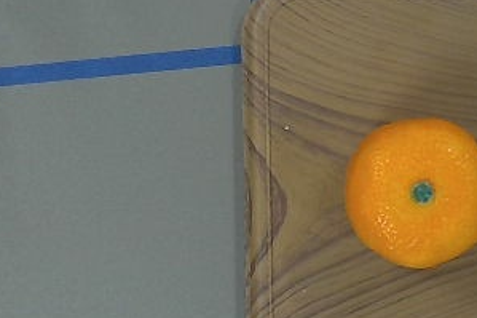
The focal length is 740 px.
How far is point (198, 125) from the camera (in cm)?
39.6
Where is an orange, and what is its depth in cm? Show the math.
Pixel: (418, 176)
Endpoints: (419, 119), (419, 267)
Size in the image = 267 − 119 = 148 px
Physical size ≈ 6.7 cm
Depth = focal length × physical size ÷ size in the image = 740 × 6.7 ÷ 148 = 33.5 cm
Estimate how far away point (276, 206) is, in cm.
38.5
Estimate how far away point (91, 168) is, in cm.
39.6
